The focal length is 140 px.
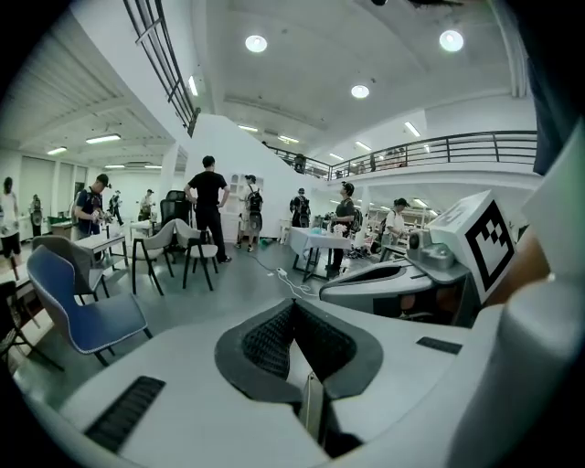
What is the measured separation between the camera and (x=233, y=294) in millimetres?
1526

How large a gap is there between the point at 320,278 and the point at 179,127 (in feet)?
14.980

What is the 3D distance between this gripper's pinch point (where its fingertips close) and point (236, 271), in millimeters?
2288

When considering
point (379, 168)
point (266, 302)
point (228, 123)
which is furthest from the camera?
point (379, 168)

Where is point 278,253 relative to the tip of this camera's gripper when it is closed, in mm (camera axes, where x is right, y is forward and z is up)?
(-363, 3295, -479)

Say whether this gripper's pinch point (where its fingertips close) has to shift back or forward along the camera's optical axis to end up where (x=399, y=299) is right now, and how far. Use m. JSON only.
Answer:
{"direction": "back", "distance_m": 0.019}

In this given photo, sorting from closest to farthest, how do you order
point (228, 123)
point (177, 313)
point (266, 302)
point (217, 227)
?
point (177, 313) → point (266, 302) → point (217, 227) → point (228, 123)

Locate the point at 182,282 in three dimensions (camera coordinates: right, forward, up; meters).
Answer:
(-1.441, 1.475, -0.664)

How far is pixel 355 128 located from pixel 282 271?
801.6 cm

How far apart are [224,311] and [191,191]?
371.4cm

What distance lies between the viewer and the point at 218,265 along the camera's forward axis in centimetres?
219.7

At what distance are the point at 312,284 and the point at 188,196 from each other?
96.91 inches

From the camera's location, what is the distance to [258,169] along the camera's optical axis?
403.2 centimetres

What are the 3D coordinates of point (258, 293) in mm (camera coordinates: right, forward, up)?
(-439, 1657, -788)

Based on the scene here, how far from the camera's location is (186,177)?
3337 millimetres

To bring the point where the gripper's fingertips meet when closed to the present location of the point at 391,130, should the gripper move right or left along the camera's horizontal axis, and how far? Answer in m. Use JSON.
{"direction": "right", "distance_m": 4.969}

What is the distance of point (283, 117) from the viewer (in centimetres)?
617.7

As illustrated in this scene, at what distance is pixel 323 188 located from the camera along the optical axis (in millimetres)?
6435

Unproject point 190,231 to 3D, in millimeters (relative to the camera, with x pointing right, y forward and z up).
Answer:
(-1336, 1580, 7)

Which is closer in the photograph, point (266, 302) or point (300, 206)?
point (266, 302)

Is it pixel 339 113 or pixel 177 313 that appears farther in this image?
pixel 339 113

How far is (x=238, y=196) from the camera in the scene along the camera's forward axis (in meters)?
3.851

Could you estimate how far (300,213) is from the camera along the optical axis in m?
4.275

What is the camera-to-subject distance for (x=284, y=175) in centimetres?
452.0

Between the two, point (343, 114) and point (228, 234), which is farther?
point (343, 114)

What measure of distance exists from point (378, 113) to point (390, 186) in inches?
143.36

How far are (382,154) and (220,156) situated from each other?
237.25 inches
